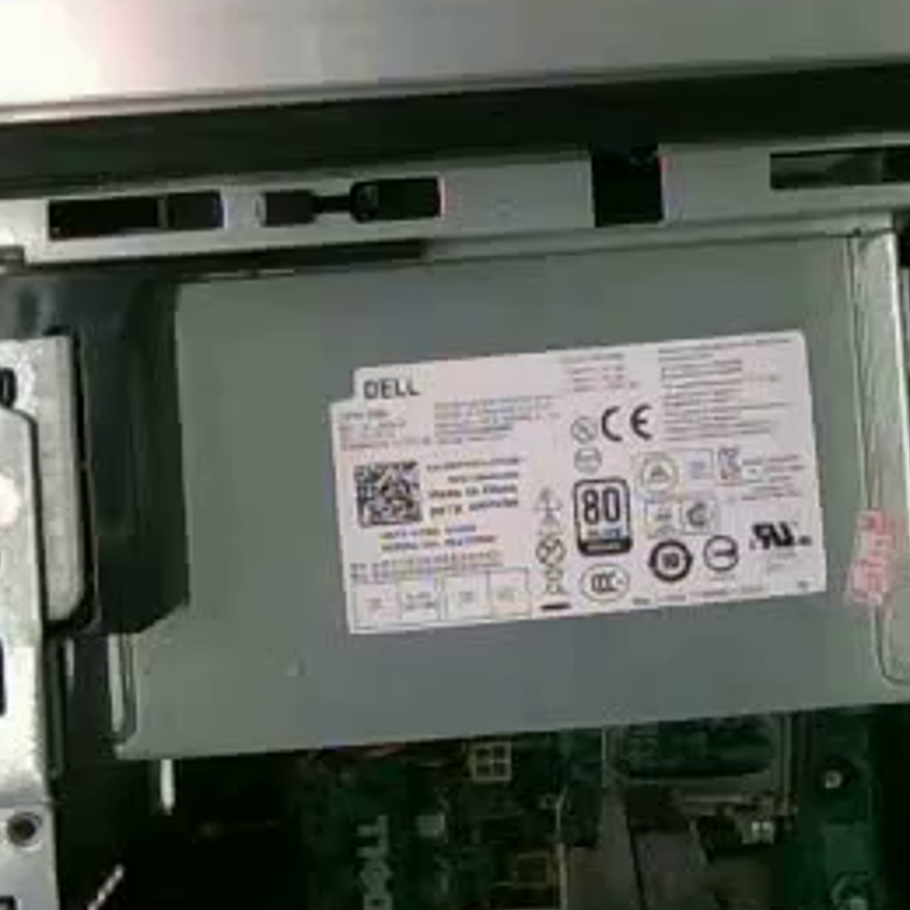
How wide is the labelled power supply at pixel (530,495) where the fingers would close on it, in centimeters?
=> 7.5
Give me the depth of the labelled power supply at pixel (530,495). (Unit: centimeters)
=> 22.2
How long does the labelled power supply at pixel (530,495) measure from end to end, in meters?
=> 0.117
